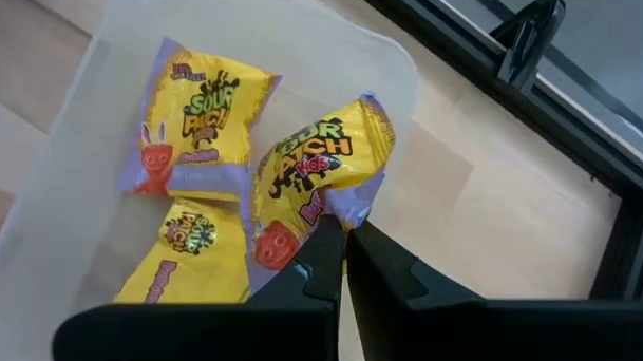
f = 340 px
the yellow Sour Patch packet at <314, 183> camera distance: 113 mm.
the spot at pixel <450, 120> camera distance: 233 mm.
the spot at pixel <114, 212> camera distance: 176 mm.
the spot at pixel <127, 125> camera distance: 184 mm.
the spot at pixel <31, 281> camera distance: 163 mm.
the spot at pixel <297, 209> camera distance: 116 mm.
